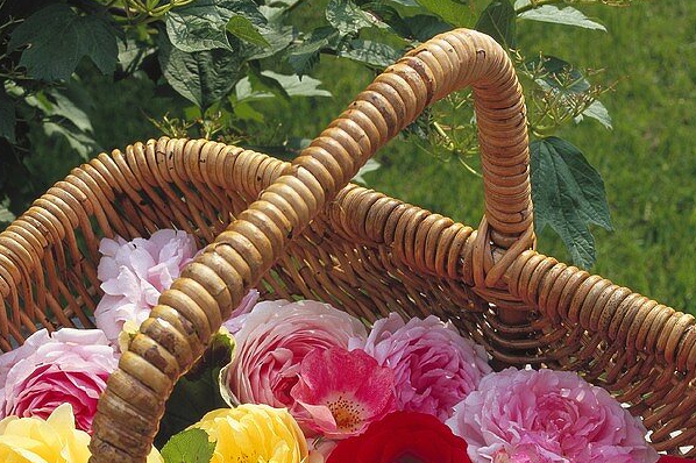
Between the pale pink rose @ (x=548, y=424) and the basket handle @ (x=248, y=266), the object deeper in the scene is the pale pink rose.
